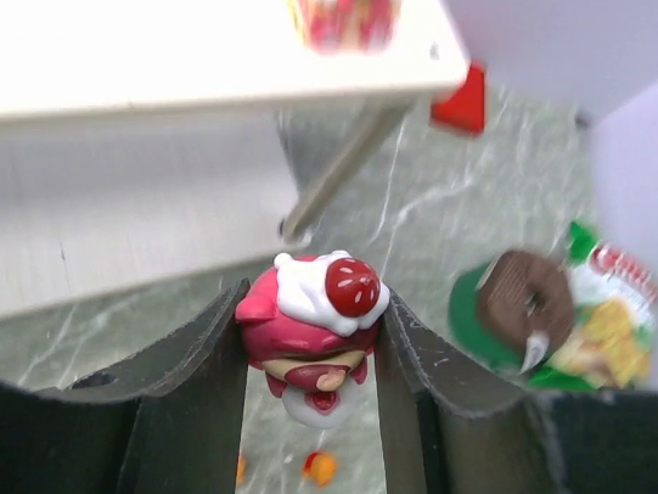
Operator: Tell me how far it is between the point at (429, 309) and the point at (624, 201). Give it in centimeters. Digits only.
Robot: 44.1
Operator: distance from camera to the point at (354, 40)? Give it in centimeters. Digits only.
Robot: 23.1
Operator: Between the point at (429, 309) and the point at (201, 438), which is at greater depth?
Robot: point at (429, 309)
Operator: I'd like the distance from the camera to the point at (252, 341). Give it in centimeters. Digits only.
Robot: 12.2
